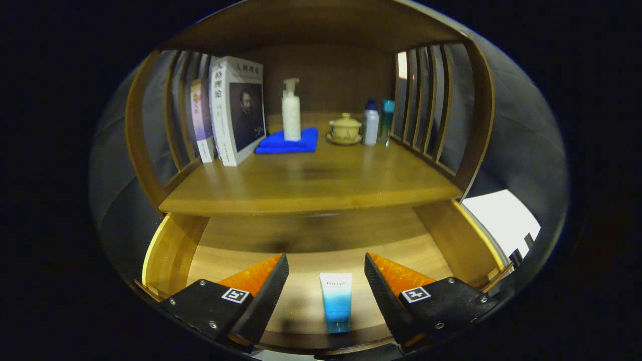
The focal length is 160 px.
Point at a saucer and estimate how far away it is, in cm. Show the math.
Location: (344, 141)
Edges: (327, 138), (360, 140)
Size in the image = sqrt((360 - 327)^2 + (140 - 138)^2) = 33 px
Real size ≈ 8.2 cm
Depth = focal length * real size / size in the image = 160 * 8.2 / 33 = 39.8 cm
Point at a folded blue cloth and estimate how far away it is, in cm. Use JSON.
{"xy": [291, 146], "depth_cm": 34.5}
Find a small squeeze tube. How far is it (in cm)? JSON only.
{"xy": [336, 301], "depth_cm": 17.4}
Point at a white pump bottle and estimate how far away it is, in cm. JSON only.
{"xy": [291, 113], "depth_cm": 34.0}
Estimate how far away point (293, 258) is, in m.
0.246
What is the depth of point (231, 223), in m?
0.303
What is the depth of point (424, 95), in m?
0.272
